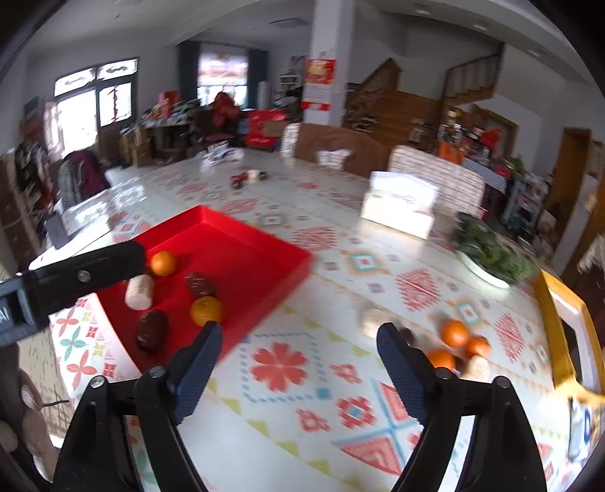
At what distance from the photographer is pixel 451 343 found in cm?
21.4

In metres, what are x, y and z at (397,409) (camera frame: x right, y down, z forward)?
(0.091, 0.137, 0.169)

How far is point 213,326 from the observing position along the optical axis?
4.00 inches

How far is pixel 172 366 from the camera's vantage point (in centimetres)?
7.3

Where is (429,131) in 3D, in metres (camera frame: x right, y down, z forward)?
(1.953, -1.940, 2.672)

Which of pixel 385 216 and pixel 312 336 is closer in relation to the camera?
pixel 312 336

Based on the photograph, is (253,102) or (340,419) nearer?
(340,419)

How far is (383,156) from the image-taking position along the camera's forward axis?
0.834 meters

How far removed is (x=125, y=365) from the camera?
17.2 centimetres

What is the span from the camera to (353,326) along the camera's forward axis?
0.247m

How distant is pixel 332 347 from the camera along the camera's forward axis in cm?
22.3

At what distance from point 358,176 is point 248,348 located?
0.647 metres

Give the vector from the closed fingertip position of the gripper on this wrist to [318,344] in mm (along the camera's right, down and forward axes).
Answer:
(19, 48, 96)

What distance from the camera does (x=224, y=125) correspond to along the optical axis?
3.055 m

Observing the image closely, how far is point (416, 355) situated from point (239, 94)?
23.261ft

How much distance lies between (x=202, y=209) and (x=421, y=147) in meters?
3.361

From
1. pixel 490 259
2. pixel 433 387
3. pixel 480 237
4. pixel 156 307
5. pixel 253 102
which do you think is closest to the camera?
pixel 433 387

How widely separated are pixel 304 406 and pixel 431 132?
3122mm

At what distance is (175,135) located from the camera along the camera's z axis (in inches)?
125.42

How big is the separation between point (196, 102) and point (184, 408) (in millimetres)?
4415

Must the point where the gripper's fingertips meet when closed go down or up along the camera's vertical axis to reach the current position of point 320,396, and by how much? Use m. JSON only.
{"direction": "down", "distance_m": 0.083}

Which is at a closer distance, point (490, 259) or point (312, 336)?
point (312, 336)

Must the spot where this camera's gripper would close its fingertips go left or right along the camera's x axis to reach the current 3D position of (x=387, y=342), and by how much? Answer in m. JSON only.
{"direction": "right", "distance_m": 0.040}

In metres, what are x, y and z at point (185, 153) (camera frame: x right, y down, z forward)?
(-1.856, -1.753, 3.174)

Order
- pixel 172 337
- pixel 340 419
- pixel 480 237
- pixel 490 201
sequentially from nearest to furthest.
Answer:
pixel 340 419 → pixel 172 337 → pixel 480 237 → pixel 490 201

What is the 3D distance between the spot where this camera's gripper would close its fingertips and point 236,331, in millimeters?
97

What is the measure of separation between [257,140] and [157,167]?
190.8 centimetres
